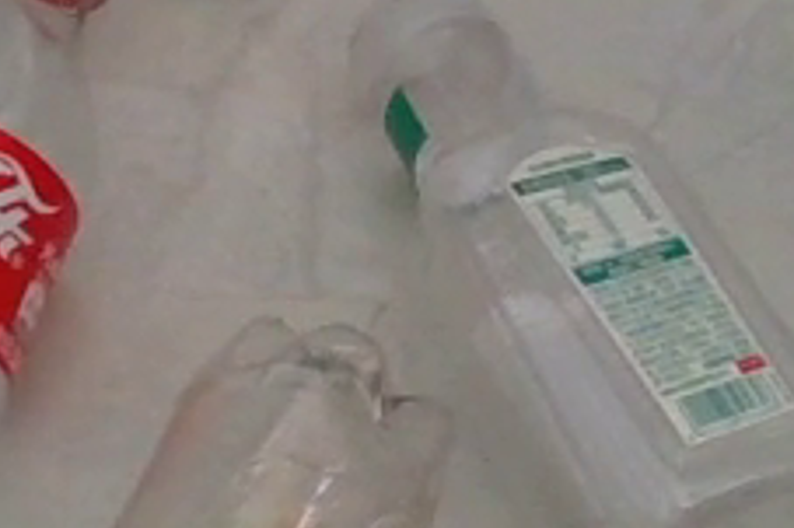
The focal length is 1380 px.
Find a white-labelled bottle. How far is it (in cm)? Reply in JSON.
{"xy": [666, 421], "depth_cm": 26.1}
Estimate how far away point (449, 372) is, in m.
0.338
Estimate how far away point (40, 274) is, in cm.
30.5
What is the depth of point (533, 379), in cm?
28.1
